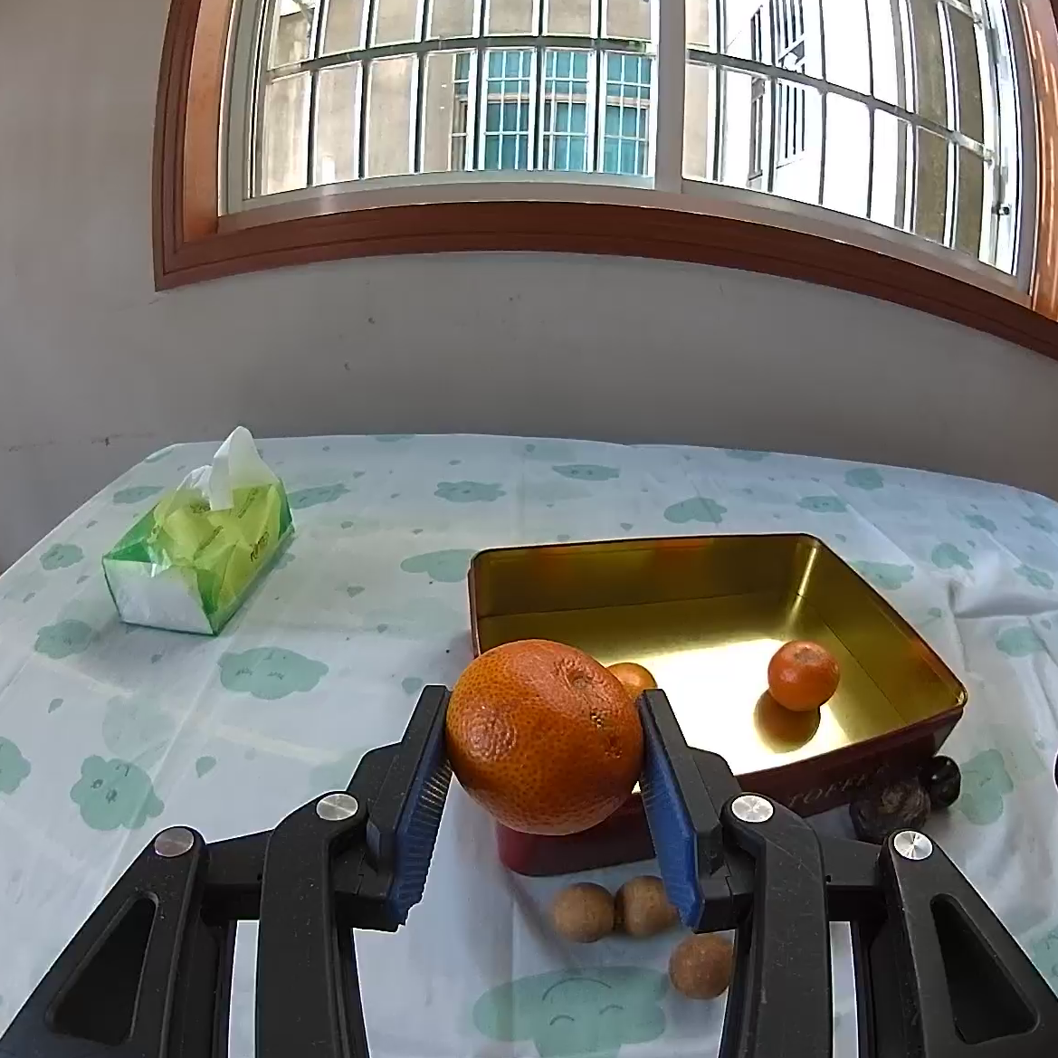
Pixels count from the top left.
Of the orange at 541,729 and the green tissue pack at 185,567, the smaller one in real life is the orange.
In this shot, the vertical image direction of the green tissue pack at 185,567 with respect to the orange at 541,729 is up.
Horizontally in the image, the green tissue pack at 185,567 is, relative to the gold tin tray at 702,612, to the left.
